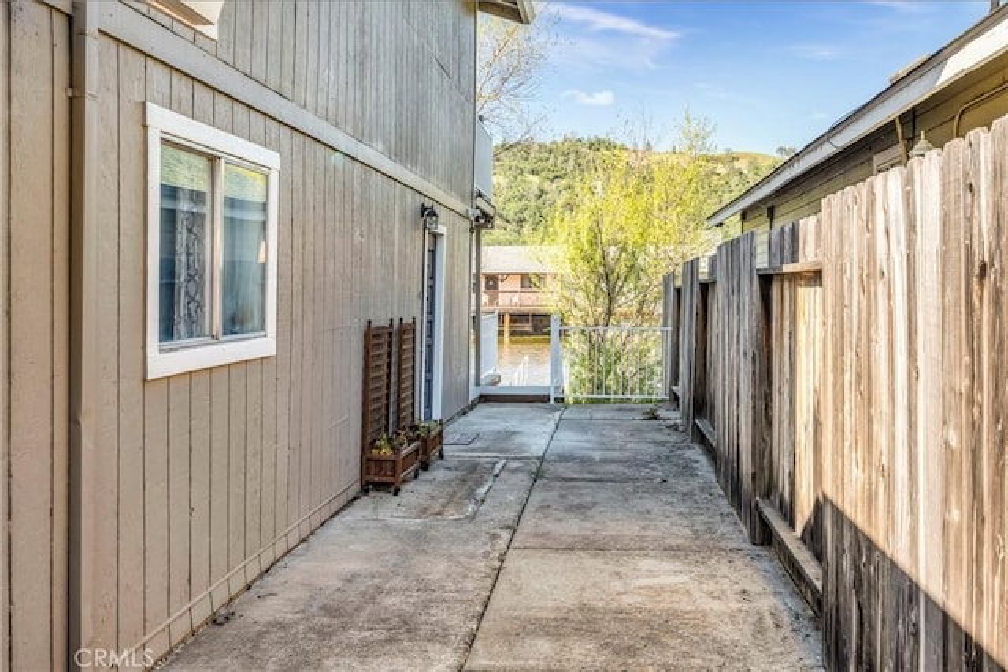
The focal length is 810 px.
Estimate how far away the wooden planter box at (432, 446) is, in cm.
638.7
